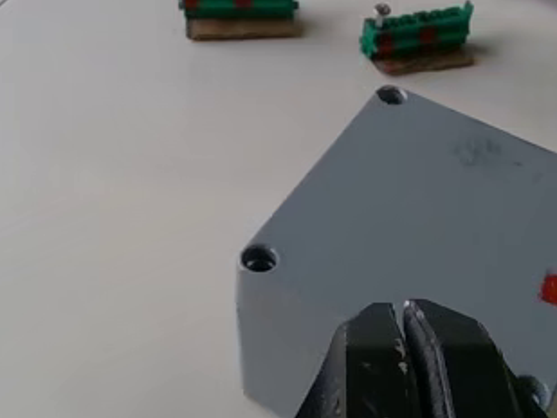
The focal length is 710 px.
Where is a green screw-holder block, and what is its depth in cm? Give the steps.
Position in the image: (431, 29)
Opposite edges: (361, 41), (470, 24)
Size in pixels = √((470 − 361)² + (41 − 24)²) = 110 px
Physical size ≈ 4.5 cm
Depth = focal length × physical size ÷ size in pixels = 710 × 4.5 ÷ 110 = 29.0 cm
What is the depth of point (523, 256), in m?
0.158
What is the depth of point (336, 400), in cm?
7.2
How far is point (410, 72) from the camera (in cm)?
28.3
